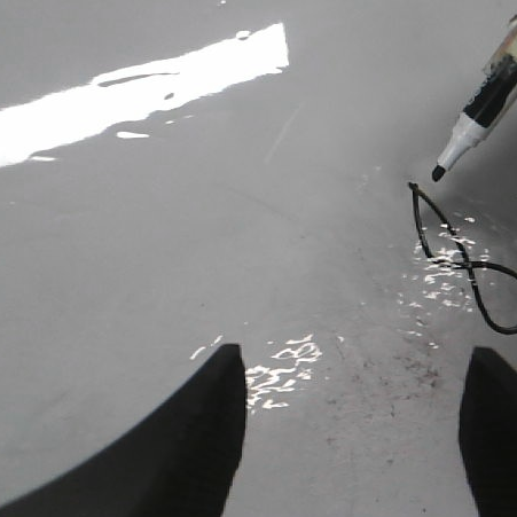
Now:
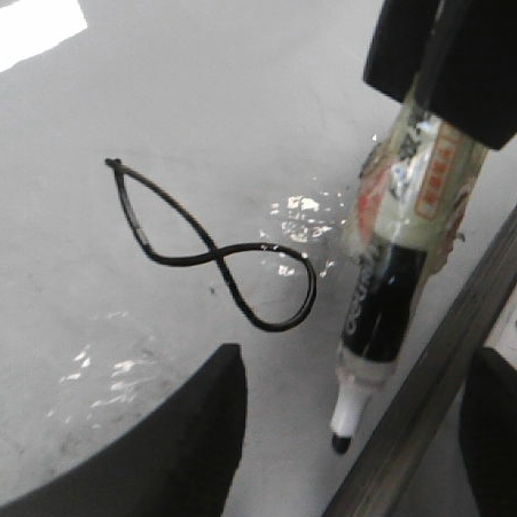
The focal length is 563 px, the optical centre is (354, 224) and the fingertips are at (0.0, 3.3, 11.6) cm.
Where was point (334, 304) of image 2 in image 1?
out of view
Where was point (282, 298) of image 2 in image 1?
[509, 309]
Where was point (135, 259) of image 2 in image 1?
[418, 255]
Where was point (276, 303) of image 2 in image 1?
[505, 311]
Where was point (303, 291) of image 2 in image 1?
out of view
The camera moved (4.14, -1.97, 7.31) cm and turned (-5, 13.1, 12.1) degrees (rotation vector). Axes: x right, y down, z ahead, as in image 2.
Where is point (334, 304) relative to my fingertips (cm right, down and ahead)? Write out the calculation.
In image 1: out of view, so can't triangulate
Depth by eye ≈ 21.9 cm
Right of the camera = (x − centre x) × depth / focal length = (334 − 354) × 21.9 / 563 = -0.8 cm
Down from the camera = (y − centre y) × depth / focal length = (304 − 224) × 21.9 / 563 = 3.1 cm
Offset = (right, down, depth) − fingertips = (-0.8, 3.1, 21.9) − (0.0, 3.3, 11.6) = (-0.8, -0.2, 10.3) cm
Between the fingers? no
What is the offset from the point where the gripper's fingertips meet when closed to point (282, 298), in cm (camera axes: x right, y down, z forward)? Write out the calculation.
In image 1: (509, 309)
Lens distortion: small
Corrected for the turn = (509, 309) rotated by (5, -13.1, -12.1) degrees = (385, 238)
Shift in x = 385 − 282 = 103 px
Pixels from centre = 385 − 354 = 31 px
Depth = (focal length × move right − pixels from centre × move ahead) / shift = (563 × 4.14 − 31 × 7.31) / 103 = (2330.82 − 226.61) / 103 = 2104.21 / 103 = 20.4 cm
Right of the camera = (x − centre x) × depth / focal length = (282 − 354) × 20.4 / 563 = -2.6 cm
Down from the camera = (y − centre y) × depth / focal length = (298 − 224) × 20.4 / 563 = 2.7 cm
Offset = (right, down, depth) − fingertips = (-2.6, 2.7, 20.4) − (0.0, 3.3, 11.6) = (-2.6, -0.6, 8.8) cm
Between the fingers? no
